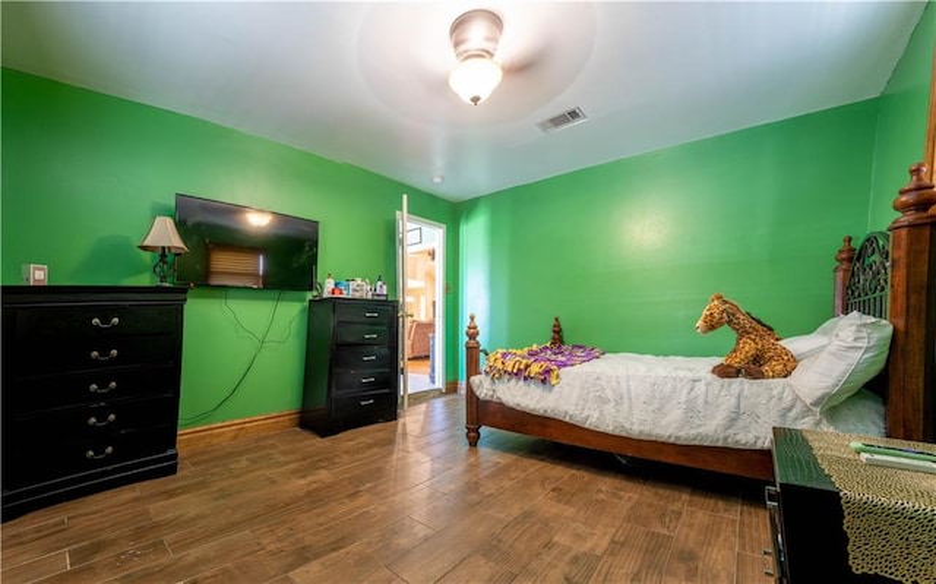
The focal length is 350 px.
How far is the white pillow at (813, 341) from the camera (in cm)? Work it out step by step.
Opposite edges: (781, 343), (844, 315)
Physical span ≈ 35.9 cm
Apparent span = √((844 - 781)² + (343 - 315)²) = 69 px
Distance = focal length × physical span / apparent span = 350 × 35.9 / 69 = 182.1 cm
